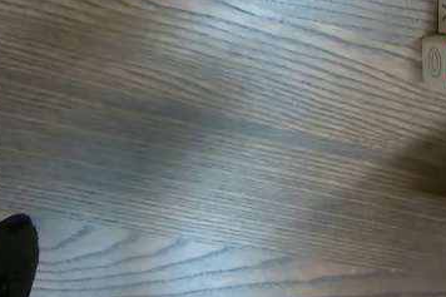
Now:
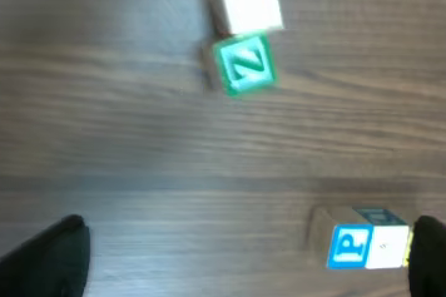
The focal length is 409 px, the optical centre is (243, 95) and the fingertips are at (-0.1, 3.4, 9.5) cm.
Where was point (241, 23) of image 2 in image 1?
out of view
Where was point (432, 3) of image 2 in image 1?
out of view
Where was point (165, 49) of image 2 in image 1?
[393, 40]
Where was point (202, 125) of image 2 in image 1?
[406, 110]
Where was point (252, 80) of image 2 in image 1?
out of view
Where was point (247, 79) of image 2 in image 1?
out of view
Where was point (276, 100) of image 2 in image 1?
out of view
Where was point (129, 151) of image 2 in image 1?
[344, 121]
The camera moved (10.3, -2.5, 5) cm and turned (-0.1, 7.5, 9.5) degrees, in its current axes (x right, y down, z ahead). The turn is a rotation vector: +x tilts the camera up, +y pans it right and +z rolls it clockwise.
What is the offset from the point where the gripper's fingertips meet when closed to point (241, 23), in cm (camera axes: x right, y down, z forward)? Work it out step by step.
Match in image 1: out of view, so can't triangulate
Estimated depth: about 21.9 cm
Right of the camera = (x - centre x) * depth / focal length = (241 - 243) * 21.9 / 409 = -0.1 cm
Down from the camera = (y - centre y) * depth / focal length = (23 - 95) * 21.9 / 409 = -3.9 cm
Offset = (right, down, depth) - fingertips = (-0.1, -3.9, 21.9) - (-0.1, 3.4, 9.5) = (0.0, -7.3, 12.4) cm
Between the fingers? no
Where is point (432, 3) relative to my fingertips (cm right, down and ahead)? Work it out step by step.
Match in image 1: out of view, so can't triangulate
Estimated depth: about 29.1 cm
Right of the camera: about 13.6 cm
Down from the camera: about -6.6 cm
Offset = (right, down, depth) - fingertips = (13.6, -6.6, 29.1) - (-0.1, 3.4, 9.5) = (13.7, -10.0, 19.6) cm
Between the fingers? no
